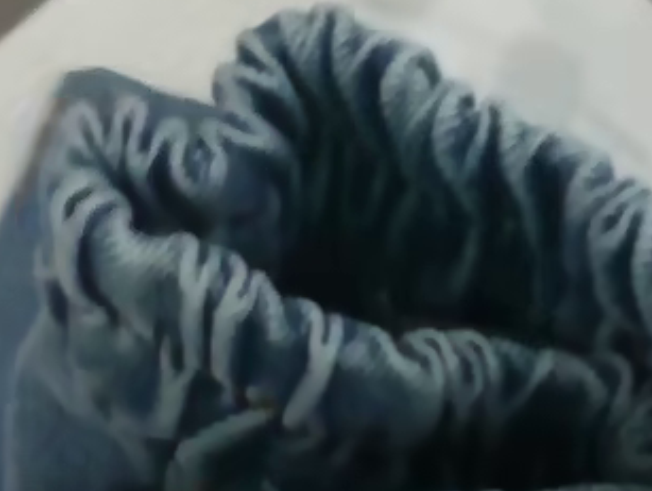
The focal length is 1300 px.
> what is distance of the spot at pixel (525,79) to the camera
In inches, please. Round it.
It's 16in away.
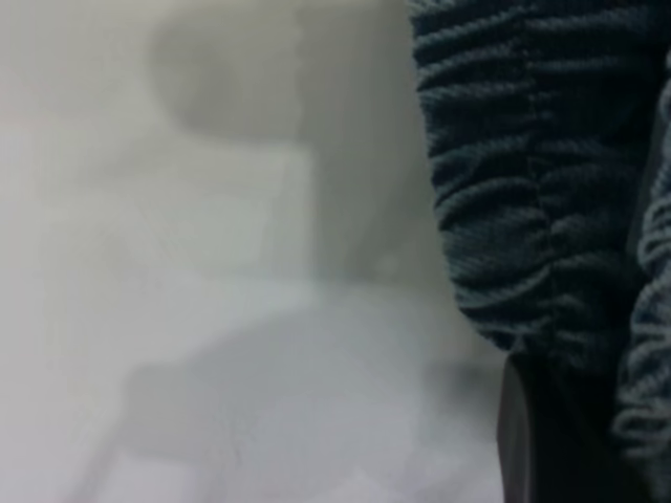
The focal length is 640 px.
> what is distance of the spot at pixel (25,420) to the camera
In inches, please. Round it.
It's 6in away.
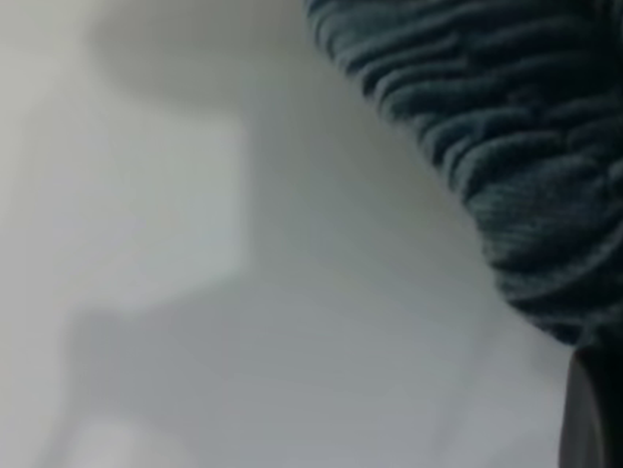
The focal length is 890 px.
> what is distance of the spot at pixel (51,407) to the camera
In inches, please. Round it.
It's 9in away.
